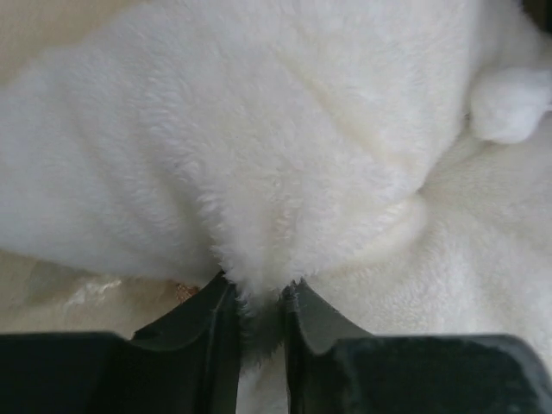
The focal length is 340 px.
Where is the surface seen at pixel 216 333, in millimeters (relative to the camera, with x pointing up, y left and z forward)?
(-27, 14, 73)

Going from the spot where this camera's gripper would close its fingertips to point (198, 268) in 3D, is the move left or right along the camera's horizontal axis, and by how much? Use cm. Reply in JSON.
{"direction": "left", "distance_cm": 2.5}

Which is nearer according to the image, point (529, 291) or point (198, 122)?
point (198, 122)

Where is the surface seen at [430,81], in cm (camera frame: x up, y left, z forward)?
(5.8, -6.8, 15.1)

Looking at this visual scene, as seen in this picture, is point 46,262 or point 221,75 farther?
point 46,262

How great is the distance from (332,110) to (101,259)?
4.37 inches

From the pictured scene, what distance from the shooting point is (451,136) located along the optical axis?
0.168m

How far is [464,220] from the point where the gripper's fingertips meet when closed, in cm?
10.1

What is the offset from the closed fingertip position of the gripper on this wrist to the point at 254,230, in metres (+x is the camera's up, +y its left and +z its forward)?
(0.017, 0.001, -0.030)

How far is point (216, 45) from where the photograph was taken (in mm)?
126

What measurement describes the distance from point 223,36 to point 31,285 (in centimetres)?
14.7

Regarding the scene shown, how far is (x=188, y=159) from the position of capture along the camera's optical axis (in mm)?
119

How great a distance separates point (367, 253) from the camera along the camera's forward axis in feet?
0.461

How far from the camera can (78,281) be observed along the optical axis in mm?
174

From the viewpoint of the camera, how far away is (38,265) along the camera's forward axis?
0.533 ft

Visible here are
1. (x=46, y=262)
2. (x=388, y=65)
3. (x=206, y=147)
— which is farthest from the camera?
(x=46, y=262)

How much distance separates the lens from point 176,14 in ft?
0.411

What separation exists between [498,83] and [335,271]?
129 millimetres

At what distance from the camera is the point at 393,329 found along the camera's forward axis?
13.3cm

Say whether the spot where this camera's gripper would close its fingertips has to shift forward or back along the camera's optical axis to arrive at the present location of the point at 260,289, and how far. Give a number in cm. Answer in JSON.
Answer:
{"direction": "back", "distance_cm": 3.8}

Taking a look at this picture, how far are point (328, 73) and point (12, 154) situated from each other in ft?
0.407

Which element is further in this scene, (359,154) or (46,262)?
(46,262)

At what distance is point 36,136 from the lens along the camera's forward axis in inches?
4.91

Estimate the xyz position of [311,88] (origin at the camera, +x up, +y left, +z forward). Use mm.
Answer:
(47, -12, 131)

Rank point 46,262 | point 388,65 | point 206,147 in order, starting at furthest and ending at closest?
1. point 46,262
2. point 388,65
3. point 206,147

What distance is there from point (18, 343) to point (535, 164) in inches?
8.41

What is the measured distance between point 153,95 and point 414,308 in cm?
13.1
